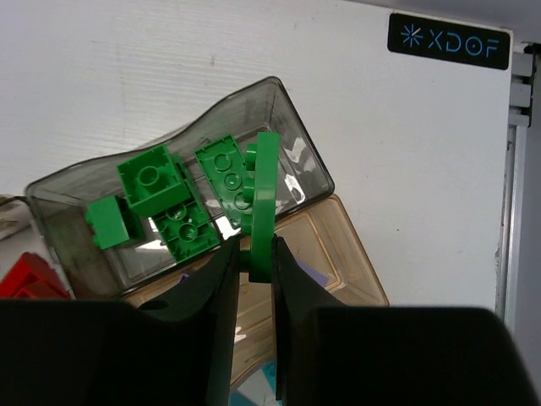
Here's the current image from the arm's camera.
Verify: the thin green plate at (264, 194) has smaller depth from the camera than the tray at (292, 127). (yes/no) yes
